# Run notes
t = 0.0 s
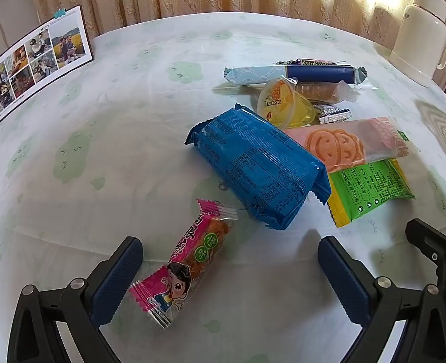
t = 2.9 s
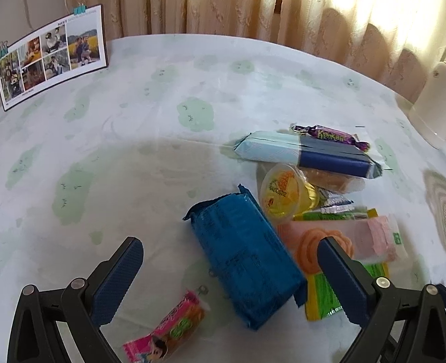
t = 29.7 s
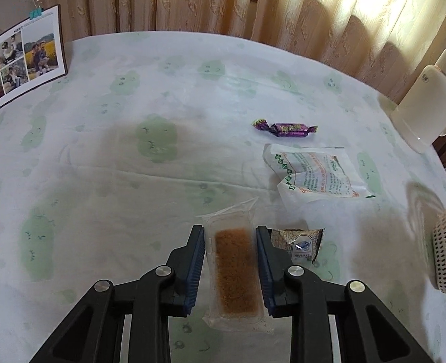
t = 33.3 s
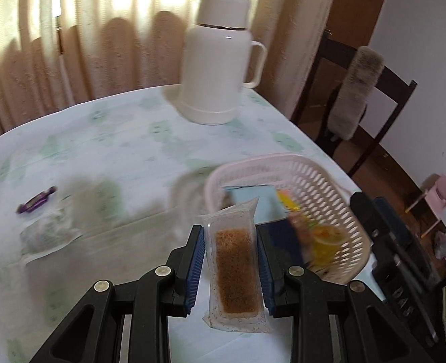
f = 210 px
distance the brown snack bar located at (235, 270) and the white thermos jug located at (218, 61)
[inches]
About 12.1 in.
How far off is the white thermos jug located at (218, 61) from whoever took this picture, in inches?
About 11.6 in.
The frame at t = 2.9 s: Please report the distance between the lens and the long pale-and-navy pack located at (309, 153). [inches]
About 5.8 in.
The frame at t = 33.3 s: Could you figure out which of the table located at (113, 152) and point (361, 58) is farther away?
Point (361, 58).
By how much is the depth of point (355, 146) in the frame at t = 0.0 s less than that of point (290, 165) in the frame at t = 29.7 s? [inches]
2.6 in.
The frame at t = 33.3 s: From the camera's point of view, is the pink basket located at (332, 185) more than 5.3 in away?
Yes.
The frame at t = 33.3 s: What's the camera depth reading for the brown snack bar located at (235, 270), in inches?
About 4.2 in.
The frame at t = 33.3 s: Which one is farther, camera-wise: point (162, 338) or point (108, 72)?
Point (108, 72).
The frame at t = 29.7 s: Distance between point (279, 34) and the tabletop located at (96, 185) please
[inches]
About 29.3 in.
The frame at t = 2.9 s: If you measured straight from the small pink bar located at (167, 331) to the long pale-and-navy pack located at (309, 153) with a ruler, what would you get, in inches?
About 6.2 in.
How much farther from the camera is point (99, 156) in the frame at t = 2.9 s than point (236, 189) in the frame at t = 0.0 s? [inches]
2.8 in.
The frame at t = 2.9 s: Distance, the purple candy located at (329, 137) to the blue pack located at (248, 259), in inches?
About 5.7 in.
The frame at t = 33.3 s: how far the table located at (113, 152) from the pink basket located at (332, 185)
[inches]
About 12.8 in.
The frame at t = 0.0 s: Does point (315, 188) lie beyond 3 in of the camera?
Yes.
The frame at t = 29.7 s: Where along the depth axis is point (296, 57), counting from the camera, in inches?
About 12.7 in.
